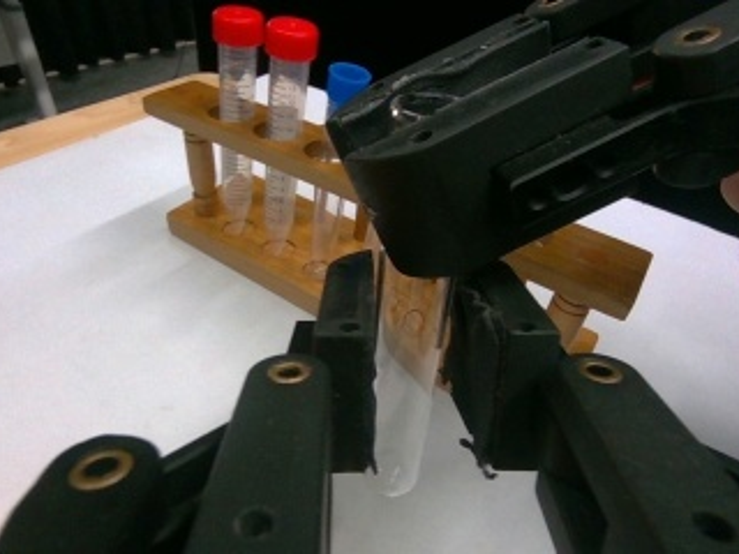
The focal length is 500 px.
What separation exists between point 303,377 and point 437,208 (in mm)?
30

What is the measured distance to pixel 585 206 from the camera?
7.8 cm

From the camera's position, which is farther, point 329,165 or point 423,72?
point 329,165

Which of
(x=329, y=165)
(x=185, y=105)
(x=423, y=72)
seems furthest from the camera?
(x=185, y=105)

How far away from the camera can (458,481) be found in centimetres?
20.1

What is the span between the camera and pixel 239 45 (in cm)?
21.2

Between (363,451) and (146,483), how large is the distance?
0.118ft

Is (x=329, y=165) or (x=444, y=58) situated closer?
(x=444, y=58)

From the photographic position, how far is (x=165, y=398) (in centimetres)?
21.7

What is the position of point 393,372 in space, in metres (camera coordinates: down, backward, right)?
(0.018, -0.092, 0.004)

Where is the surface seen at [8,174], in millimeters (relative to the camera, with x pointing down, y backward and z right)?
(-70, -337, -245)

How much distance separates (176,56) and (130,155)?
2.176 meters

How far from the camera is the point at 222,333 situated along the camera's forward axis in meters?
0.248

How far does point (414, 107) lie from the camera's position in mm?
82

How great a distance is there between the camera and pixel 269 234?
271mm

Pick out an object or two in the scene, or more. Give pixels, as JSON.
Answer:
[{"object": "clear uncapped test tube", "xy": [409, 382]}]

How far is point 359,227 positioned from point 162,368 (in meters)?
0.125

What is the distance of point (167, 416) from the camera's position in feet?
0.692
